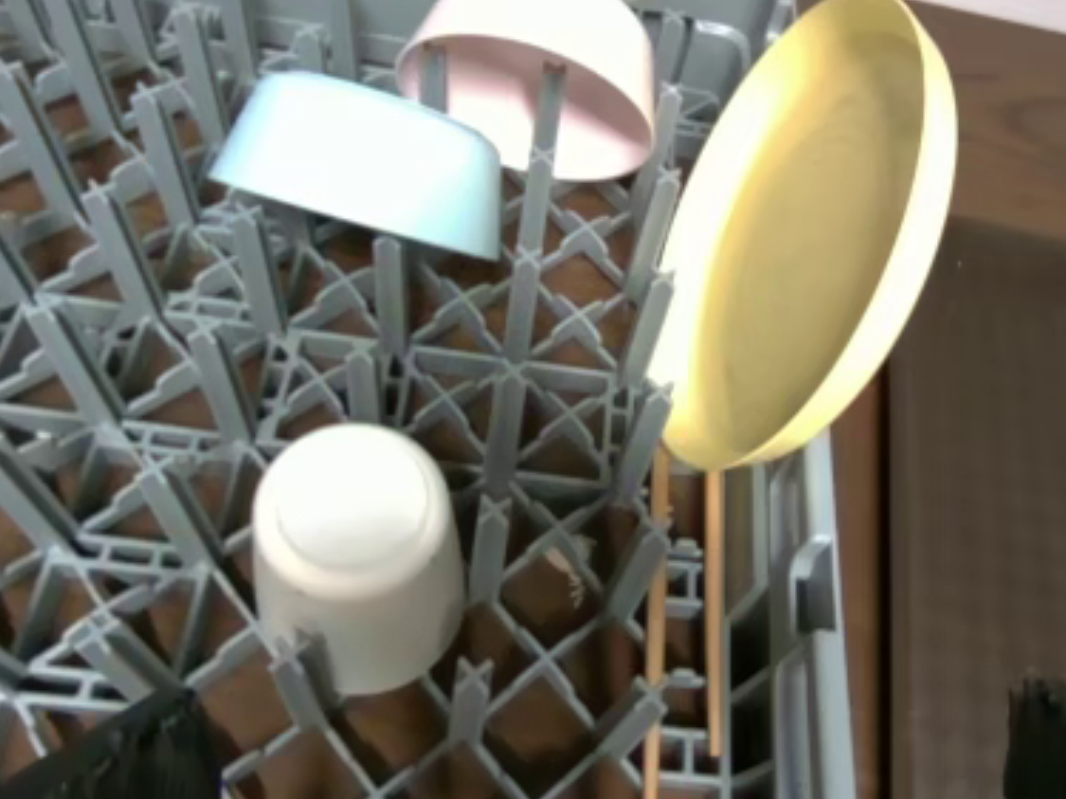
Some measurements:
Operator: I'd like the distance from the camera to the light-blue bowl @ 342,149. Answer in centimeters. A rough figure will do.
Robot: The camera is separated from the light-blue bowl @ 342,149 by 33cm.
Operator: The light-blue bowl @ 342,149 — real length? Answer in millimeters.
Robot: The actual length of the light-blue bowl @ 342,149 is close to 99mm.
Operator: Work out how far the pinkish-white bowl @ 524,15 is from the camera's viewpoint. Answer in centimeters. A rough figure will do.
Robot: The camera is separated from the pinkish-white bowl @ 524,15 by 36cm.
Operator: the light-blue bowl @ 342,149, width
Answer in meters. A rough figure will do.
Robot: The real-world width of the light-blue bowl @ 342,149 is close to 0.05m.
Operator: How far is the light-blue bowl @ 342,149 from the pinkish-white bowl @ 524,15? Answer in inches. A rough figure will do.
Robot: As the crow flies, the light-blue bowl @ 342,149 to the pinkish-white bowl @ 524,15 is 4in.
